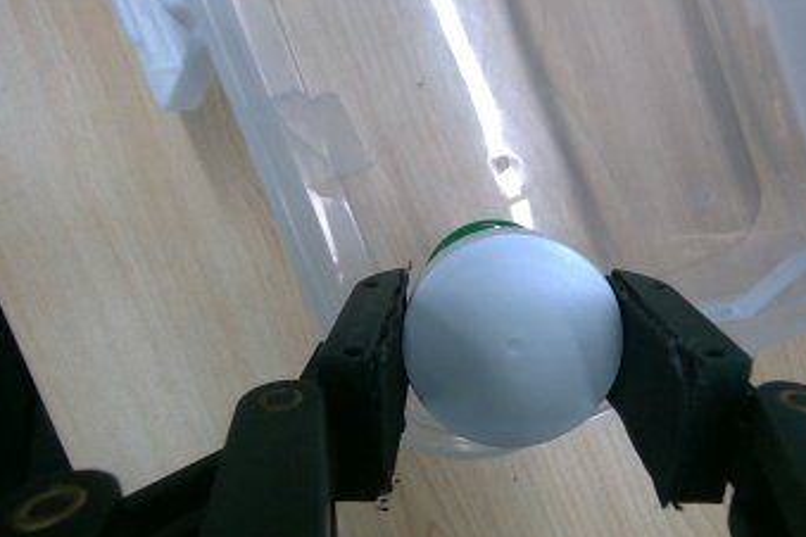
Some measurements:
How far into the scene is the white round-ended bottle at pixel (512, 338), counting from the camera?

8.8 centimetres

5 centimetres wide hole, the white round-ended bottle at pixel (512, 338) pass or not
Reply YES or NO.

YES

